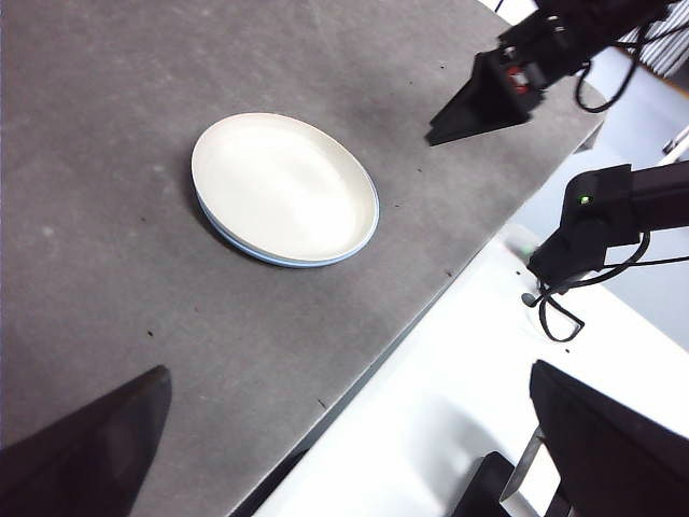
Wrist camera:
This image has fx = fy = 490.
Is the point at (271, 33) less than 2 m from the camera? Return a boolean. true
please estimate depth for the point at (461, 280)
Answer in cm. 56.0 cm
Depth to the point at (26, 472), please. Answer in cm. 7.7 cm
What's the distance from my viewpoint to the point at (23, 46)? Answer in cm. 55.2 cm
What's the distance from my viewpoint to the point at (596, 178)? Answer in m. 0.510 m
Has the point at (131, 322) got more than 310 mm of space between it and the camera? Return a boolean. true
